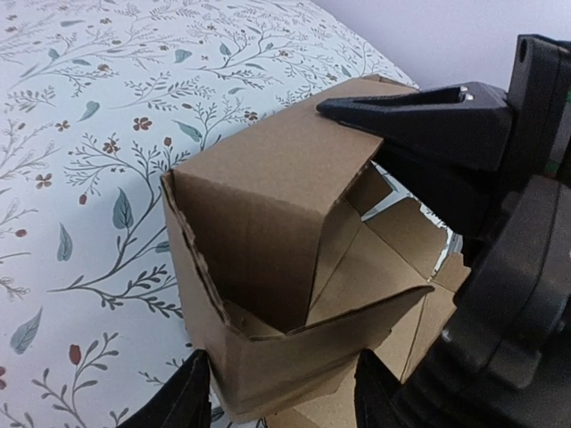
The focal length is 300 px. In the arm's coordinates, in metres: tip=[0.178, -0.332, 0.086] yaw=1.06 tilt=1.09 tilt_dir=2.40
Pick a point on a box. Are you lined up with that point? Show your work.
Box: pixel (292, 284)
Spot straight below the gripper: (283, 366)
Error right in the image: about -0.013 m, ignoring height (the point only appears right of the landing spot because of the viewpoint)
Error up in the image: about 0.017 m
Image right, in the arm's axes = (cos(yaw), sin(yaw)) = (cos(1.06), sin(1.06)) = (0.489, 0.872)
Image up, in the arm's axes = (-sin(yaw), cos(yaw)) = (-0.872, 0.489)
Move = error right * image right + error up * image up = -0.013 * (0.489, 0.872) + 0.017 * (-0.872, 0.489) = (-0.021, -0.003) m
New position = tip + move = (0.178, -0.332) + (-0.021, -0.003) = (0.157, -0.335) m
Distance to move = sqrt((-0.021)^2 + (-0.003)^2) = 0.021 m
Lined up (within 0.02 m)? 0.021 >= 0.02, so no
